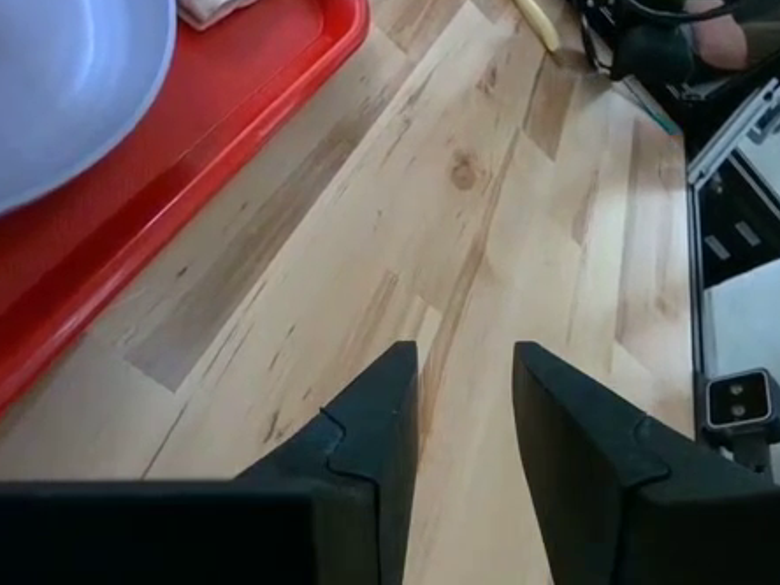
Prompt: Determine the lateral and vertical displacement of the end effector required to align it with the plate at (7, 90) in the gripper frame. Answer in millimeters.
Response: Left by 158mm / up by 48mm

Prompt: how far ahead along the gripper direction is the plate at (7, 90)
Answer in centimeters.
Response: 11.5cm

